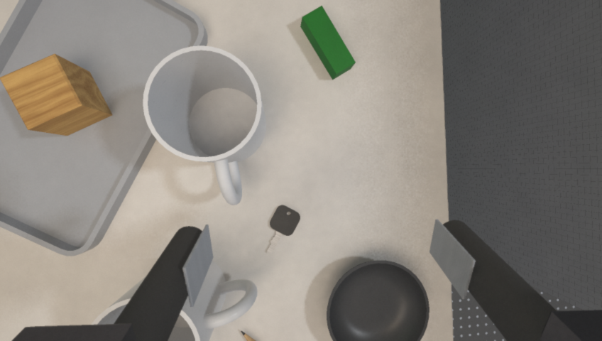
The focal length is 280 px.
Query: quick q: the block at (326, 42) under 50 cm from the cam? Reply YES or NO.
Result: YES
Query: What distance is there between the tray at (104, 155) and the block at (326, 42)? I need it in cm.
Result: 24 cm
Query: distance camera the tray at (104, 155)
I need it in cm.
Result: 27 cm
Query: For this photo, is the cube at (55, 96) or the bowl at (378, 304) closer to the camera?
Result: The cube
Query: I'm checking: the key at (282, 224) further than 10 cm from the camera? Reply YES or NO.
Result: YES
